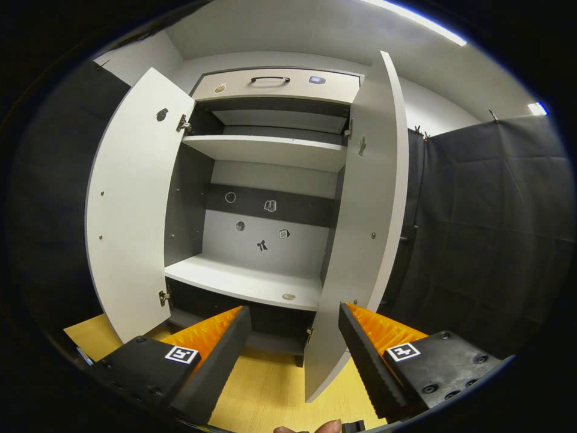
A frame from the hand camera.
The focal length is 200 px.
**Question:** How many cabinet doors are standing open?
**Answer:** Two cabinet doors are standing open.

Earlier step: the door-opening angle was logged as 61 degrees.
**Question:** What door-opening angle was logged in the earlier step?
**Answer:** The logged door-opening angle was 61 degrees.

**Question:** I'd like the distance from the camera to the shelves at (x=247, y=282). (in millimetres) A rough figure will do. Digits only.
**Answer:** 552

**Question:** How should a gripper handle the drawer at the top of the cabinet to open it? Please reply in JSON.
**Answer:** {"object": "top drawer", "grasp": "close the jaws around the dark handle on the drawer front", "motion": "pull slowly straight outward", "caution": "avoid bumping the open cabinet doors"}

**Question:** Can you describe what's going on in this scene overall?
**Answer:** A two-jawed gripper with orange and black fingers points toward a pale cabinet whose doors stand wide open. Inside are light-coloured shelves with few items, and a dark band with several small stickers or markings crosses the back panel. Dark curtains hang around the cabinet under a ceiling light.

